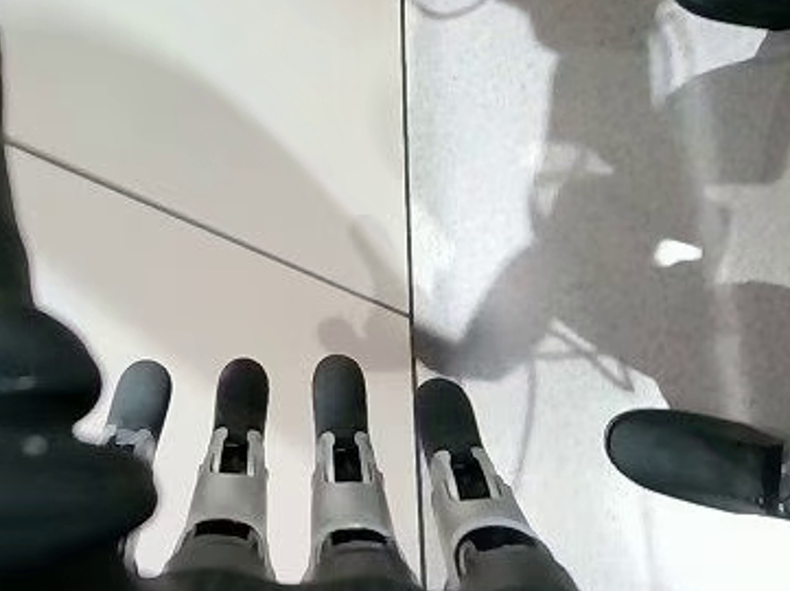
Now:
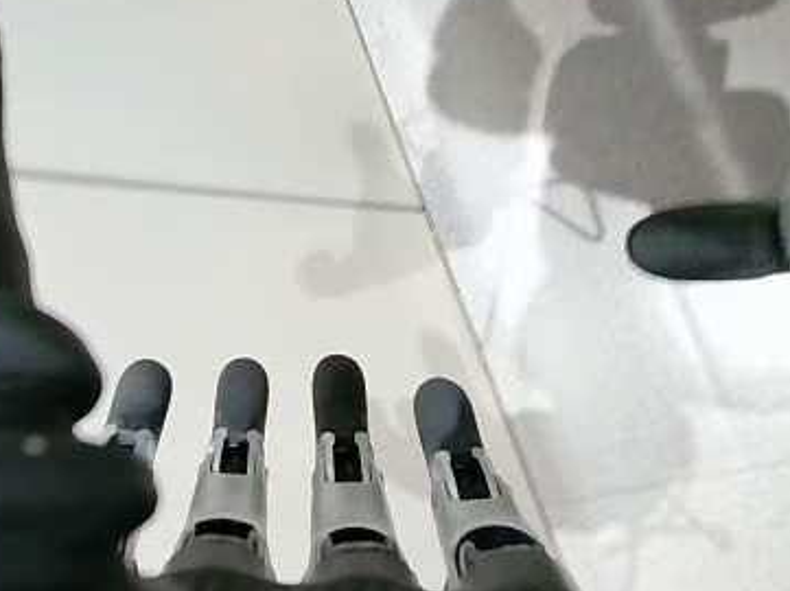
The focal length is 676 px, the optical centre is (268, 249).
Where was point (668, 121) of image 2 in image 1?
[687, 316]
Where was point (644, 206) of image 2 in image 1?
[640, 395]
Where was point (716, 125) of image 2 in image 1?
[735, 338]
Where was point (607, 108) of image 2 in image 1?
[628, 280]
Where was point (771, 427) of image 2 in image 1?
out of view
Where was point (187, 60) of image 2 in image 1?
[205, 65]
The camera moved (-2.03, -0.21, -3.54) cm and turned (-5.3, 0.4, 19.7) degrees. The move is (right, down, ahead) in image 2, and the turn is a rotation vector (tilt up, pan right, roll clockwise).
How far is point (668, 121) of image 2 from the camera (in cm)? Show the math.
In image 1: (687, 316)
Lens distortion: too large to triangulate
Estimated depth ≈ 54.1 cm
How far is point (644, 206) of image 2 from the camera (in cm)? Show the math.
In image 1: (640, 395)
Lens distortion: too large to triangulate
Estimated depth ≈ 54.8 cm
